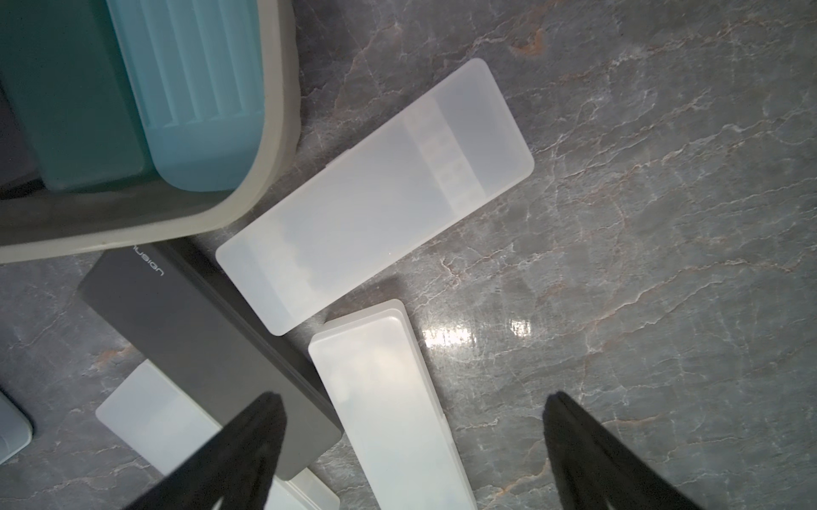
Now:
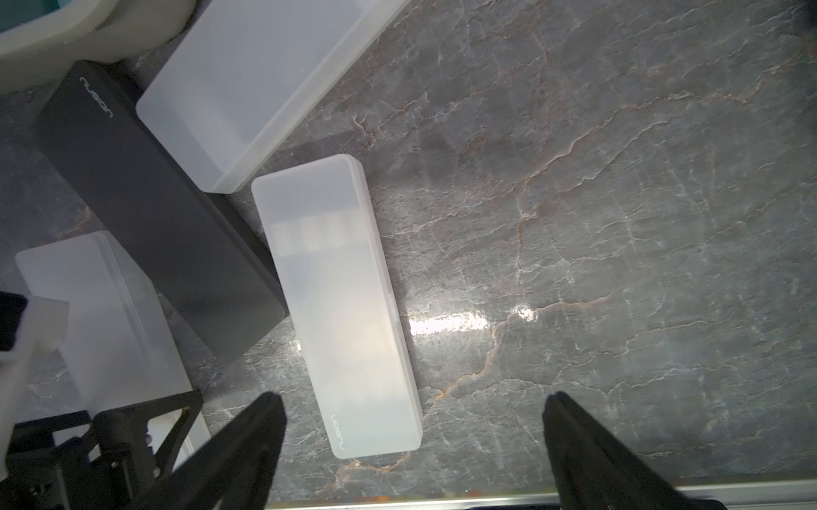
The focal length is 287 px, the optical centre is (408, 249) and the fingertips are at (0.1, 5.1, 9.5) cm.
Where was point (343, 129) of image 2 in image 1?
[430, 269]
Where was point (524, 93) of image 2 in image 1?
[601, 251]
